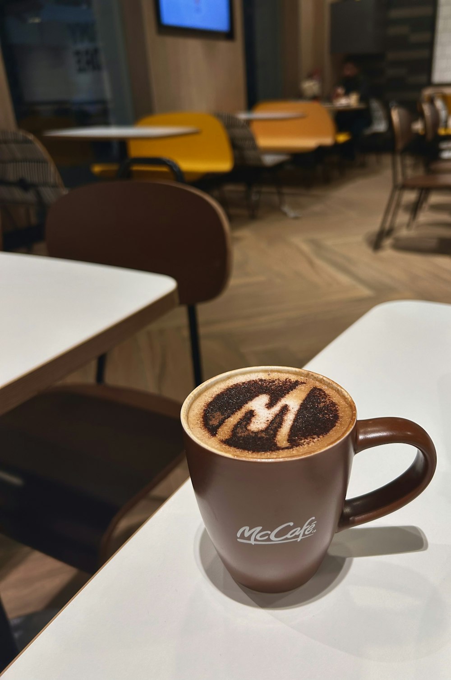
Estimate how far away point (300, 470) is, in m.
0.290
